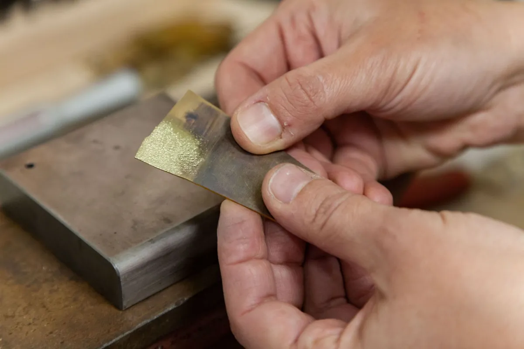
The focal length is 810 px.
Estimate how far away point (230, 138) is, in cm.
30.5
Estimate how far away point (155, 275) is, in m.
0.295
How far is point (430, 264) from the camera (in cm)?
24.4
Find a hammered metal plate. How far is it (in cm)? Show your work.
Pixel: (209, 154)
Edges: (159, 125), (270, 215)
Apparent size = √((270 - 159)² + (215 - 125)²) = 143 px
Physical size ≈ 5.2 cm
Distance = focal length × physical size / apparent size = 810 × 5.2 / 143 = 29.5 cm
